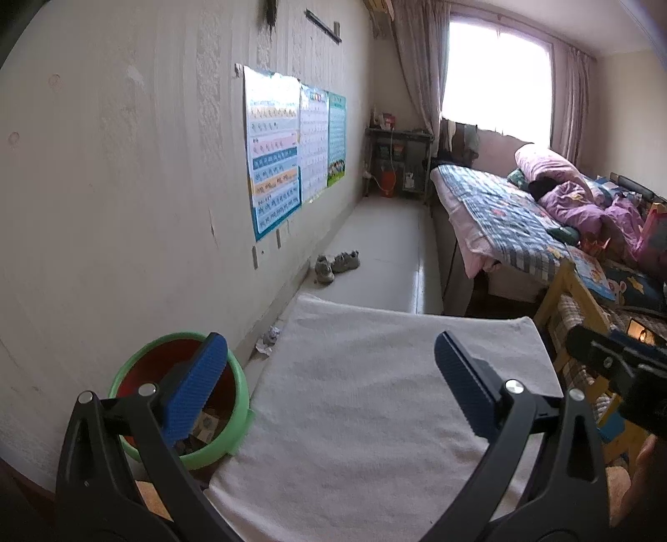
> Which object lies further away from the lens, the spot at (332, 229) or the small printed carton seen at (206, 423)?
the spot at (332, 229)
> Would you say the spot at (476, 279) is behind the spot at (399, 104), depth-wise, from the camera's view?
no
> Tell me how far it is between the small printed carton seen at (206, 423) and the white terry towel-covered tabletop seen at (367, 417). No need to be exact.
264 millimeters
